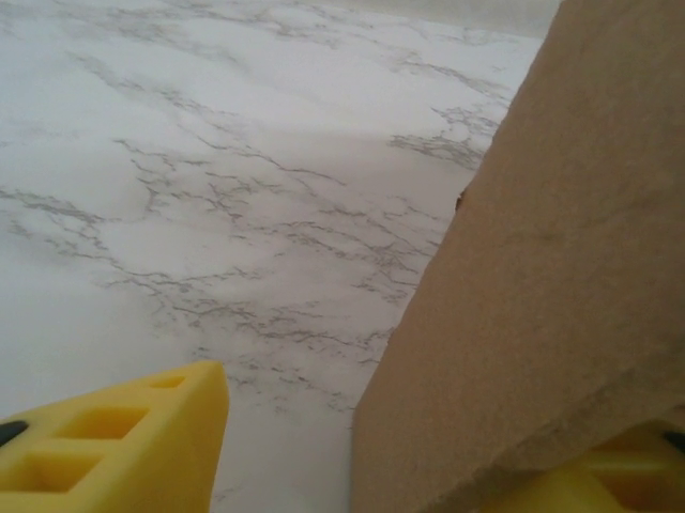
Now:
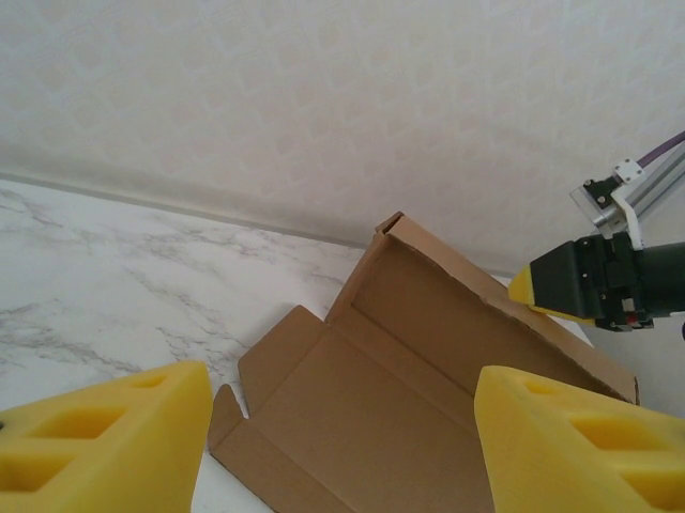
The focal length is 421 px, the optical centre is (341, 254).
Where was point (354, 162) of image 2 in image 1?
out of view
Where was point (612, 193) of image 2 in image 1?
out of view
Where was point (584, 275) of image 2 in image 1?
moved
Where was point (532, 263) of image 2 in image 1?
moved
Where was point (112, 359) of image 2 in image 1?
[20, 191]
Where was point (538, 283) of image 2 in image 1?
moved
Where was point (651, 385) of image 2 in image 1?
out of view
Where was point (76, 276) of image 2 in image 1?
out of view
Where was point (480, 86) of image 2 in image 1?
out of view
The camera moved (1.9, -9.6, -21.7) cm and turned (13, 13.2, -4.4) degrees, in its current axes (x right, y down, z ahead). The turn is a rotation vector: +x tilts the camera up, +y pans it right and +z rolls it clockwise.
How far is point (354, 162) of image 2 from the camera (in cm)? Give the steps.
Same point in image 1: out of view, so can't triangulate
Estimated depth ≈ 57.8 cm
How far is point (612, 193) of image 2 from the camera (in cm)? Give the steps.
Same point in image 1: out of view, so can't triangulate
Estimated depth ≈ 34.6 cm
